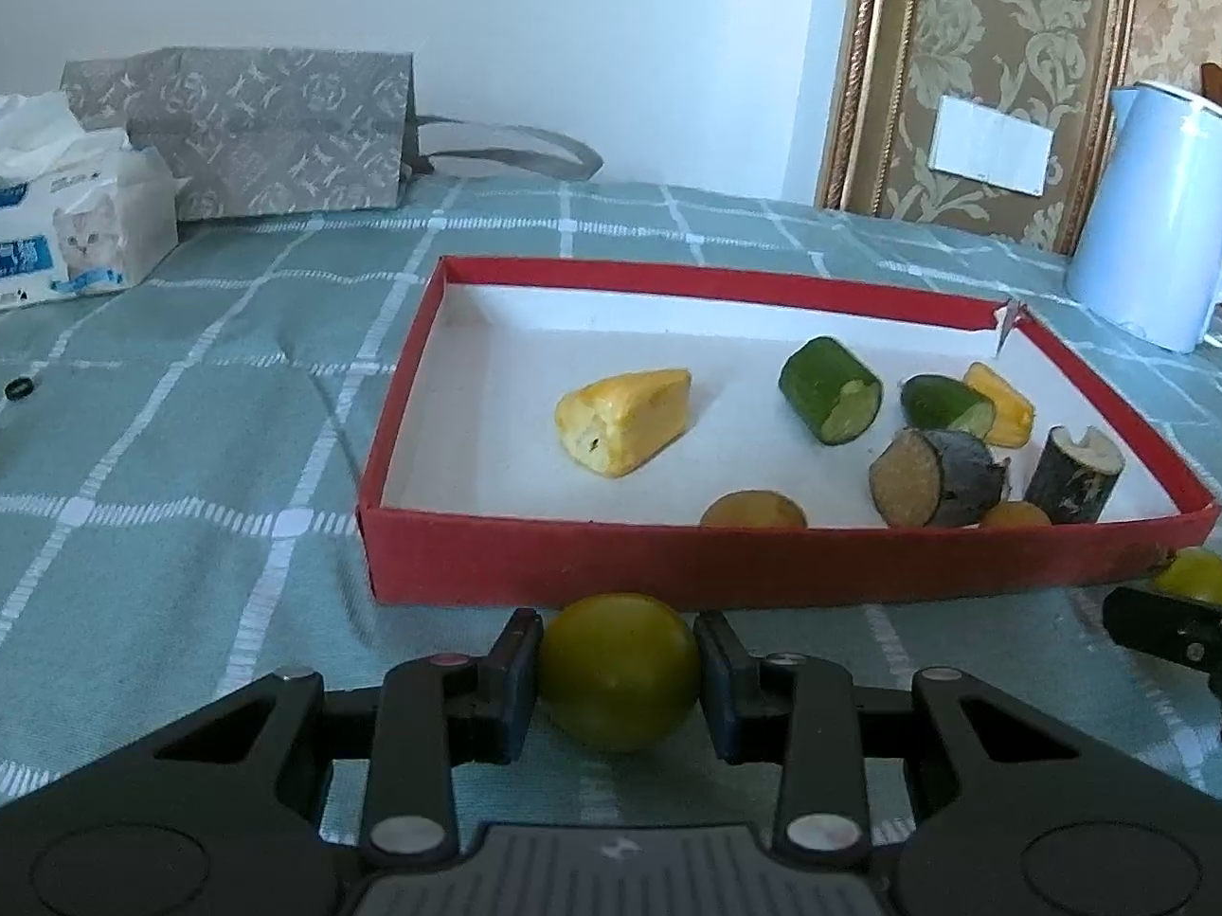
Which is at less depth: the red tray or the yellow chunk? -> red tray
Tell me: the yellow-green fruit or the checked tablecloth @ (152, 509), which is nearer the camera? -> yellow-green fruit
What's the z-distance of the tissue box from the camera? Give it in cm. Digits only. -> 29.8
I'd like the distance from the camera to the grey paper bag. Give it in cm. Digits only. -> 42.1
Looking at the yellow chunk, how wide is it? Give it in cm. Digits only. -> 3.2
